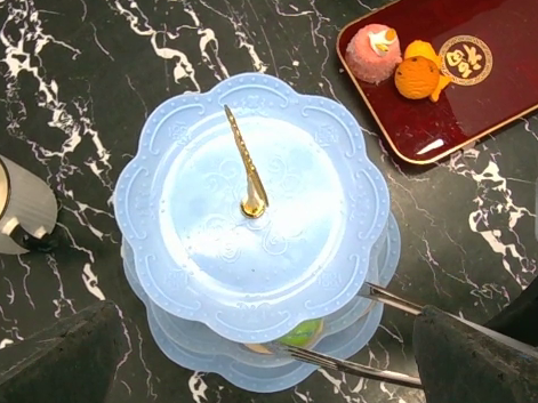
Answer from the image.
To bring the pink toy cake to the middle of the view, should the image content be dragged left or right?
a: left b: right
a: left
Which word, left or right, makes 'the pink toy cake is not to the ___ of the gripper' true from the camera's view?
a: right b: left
b: left
